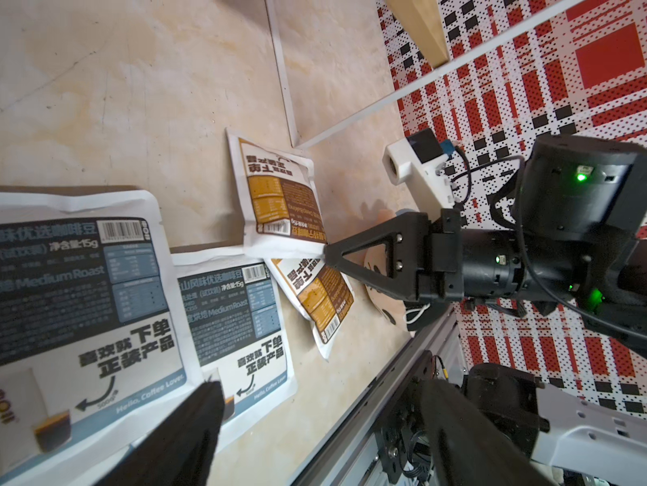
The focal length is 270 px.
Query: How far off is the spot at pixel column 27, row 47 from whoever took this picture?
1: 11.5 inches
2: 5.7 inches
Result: 2
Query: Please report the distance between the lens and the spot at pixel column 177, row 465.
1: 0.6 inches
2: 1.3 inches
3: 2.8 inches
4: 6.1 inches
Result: 3
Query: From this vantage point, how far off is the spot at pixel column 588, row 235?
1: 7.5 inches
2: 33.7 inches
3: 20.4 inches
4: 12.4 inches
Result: 1
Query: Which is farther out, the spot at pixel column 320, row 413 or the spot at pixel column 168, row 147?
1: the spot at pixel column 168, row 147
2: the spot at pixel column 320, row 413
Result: 2
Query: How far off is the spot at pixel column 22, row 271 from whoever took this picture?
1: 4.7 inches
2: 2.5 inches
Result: 1
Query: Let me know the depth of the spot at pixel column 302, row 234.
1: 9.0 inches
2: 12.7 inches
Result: 1
